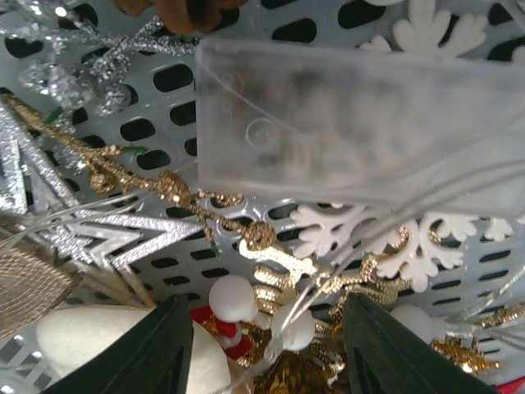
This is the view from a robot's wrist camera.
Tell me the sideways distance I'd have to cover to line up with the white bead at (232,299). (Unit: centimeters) My estimate is 1.2 cm left.
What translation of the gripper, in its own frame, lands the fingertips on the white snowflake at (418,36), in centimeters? Shift 3.3 cm right, 7.3 cm up and 0.9 cm forward.
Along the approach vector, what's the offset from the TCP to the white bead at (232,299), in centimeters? 1.1 cm along the approach axis.
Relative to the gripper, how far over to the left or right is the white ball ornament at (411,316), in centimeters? 5.1 cm right.
